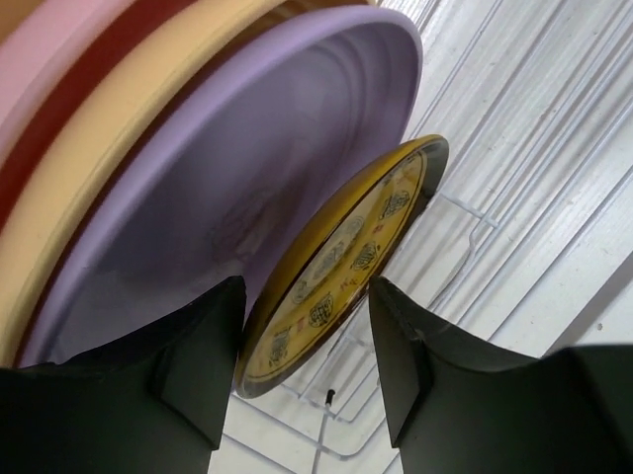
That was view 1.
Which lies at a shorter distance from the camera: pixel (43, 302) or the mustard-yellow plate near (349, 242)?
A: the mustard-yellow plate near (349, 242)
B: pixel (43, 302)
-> B: pixel (43, 302)
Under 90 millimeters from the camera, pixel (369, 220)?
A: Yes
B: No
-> B: No
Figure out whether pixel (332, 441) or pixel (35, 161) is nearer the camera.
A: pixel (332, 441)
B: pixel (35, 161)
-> B: pixel (35, 161)
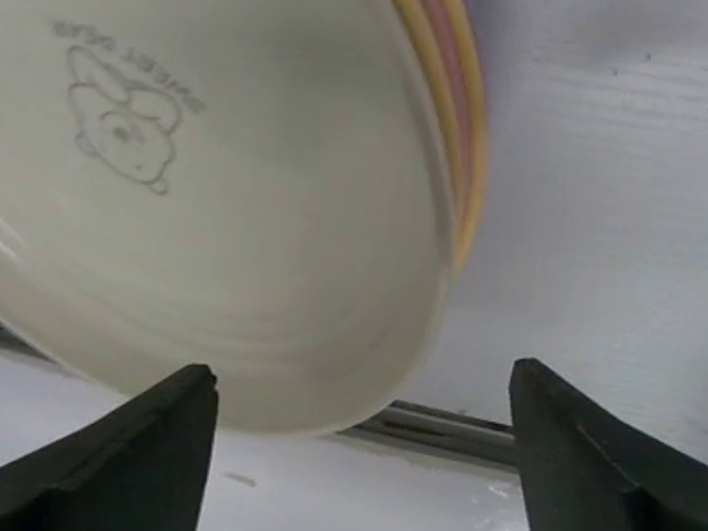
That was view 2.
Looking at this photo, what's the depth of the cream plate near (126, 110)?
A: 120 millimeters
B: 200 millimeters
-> B: 200 millimeters
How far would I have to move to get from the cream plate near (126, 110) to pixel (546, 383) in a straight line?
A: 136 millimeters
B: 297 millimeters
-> A: 136 millimeters
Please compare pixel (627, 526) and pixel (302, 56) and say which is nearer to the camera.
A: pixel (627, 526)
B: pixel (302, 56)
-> A: pixel (627, 526)
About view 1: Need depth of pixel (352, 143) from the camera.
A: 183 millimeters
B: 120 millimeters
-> A: 183 millimeters
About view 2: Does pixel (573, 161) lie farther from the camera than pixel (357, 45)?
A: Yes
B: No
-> A: Yes
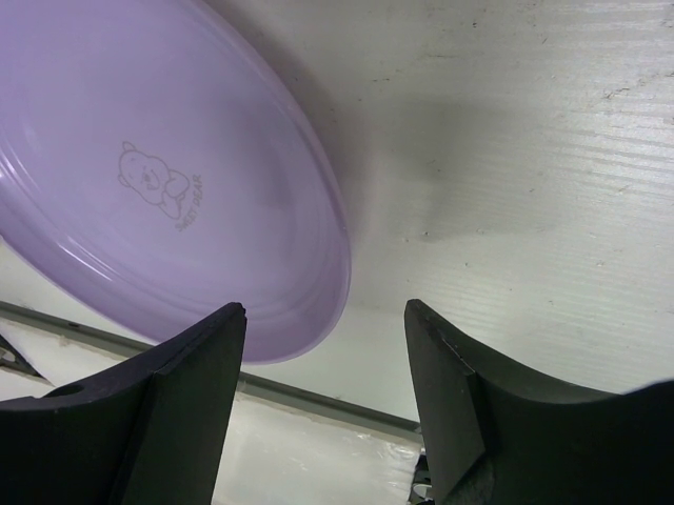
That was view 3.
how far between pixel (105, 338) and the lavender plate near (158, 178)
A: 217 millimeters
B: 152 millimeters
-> A: 217 millimeters
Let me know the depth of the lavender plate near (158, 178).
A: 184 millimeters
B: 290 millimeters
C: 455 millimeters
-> A: 184 millimeters
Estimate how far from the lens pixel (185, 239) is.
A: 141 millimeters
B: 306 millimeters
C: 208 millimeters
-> C: 208 millimeters
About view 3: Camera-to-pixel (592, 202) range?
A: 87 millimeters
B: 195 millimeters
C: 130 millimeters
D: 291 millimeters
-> C: 130 millimeters
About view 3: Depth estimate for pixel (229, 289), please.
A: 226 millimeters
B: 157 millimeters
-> A: 226 millimeters
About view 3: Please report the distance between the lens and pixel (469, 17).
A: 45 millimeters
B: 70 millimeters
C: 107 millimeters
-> C: 107 millimeters
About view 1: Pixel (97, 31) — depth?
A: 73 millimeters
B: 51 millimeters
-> A: 73 millimeters
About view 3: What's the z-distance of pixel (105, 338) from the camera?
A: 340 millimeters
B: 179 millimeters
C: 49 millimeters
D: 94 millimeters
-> A: 340 millimeters
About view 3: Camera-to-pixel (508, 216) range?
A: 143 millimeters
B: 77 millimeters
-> A: 143 millimeters
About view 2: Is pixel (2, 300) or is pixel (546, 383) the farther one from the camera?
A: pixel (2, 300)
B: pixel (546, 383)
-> A: pixel (2, 300)
